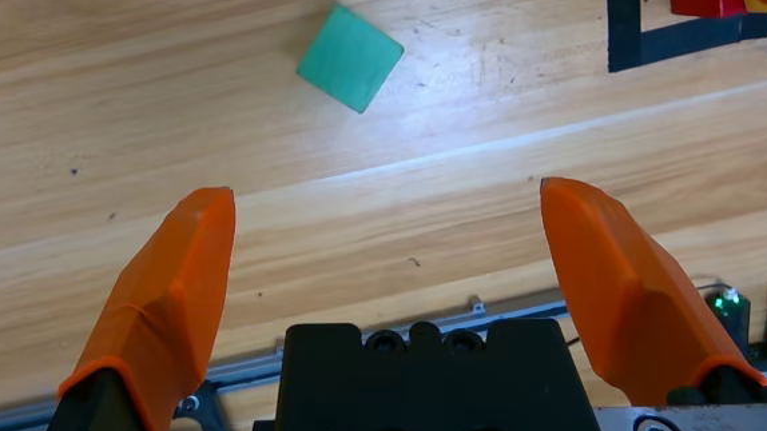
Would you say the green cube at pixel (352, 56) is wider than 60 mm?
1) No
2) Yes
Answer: 1
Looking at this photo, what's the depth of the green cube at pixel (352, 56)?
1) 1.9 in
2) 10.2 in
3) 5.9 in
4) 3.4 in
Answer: 2
